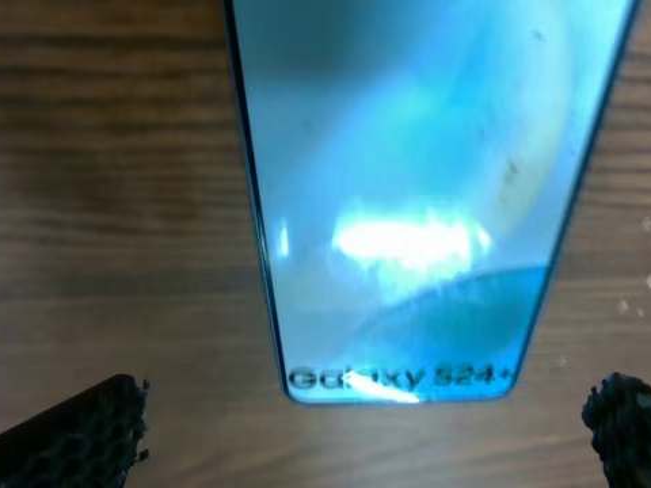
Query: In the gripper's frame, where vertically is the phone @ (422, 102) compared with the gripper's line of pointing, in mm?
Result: 59 mm up
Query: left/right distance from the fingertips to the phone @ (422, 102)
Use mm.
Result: 14 mm to the right
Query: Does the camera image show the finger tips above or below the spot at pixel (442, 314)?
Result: below
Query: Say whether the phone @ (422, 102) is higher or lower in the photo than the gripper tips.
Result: higher
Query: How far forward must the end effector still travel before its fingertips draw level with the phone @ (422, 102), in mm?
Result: about 22 mm
